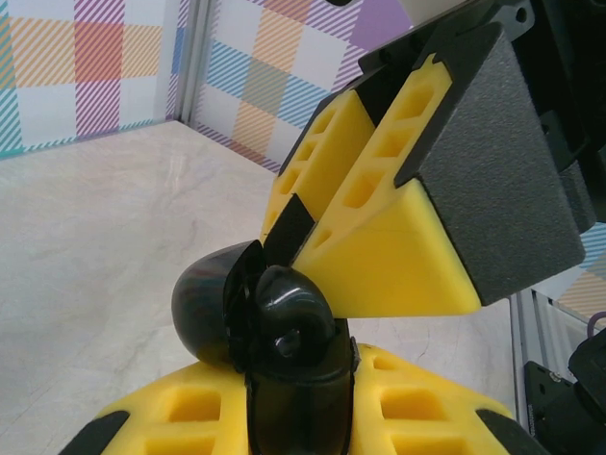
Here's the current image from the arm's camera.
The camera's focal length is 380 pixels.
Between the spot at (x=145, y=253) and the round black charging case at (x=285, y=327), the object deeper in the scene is the spot at (x=145, y=253).
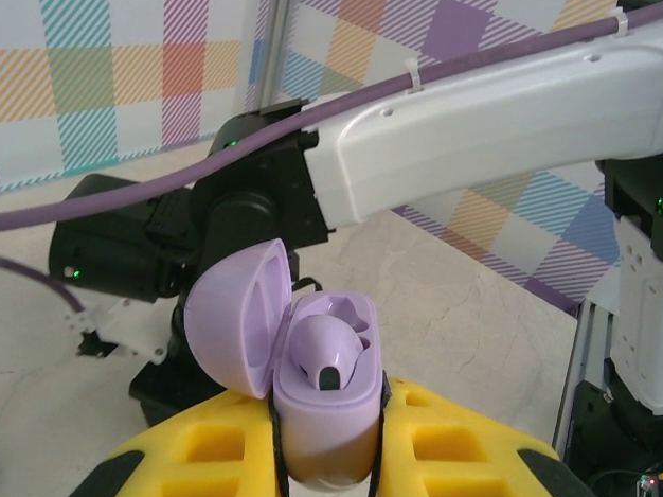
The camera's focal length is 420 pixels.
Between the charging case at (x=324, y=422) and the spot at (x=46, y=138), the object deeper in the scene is the spot at (x=46, y=138).
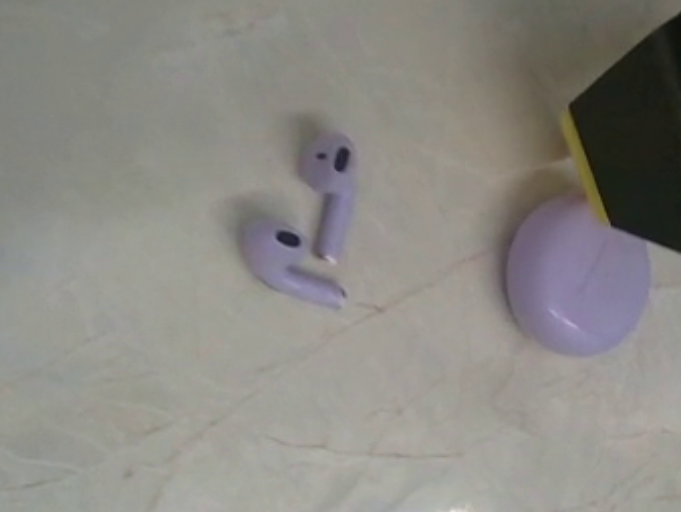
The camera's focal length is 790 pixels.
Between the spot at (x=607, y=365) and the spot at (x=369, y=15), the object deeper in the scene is the spot at (x=607, y=365).
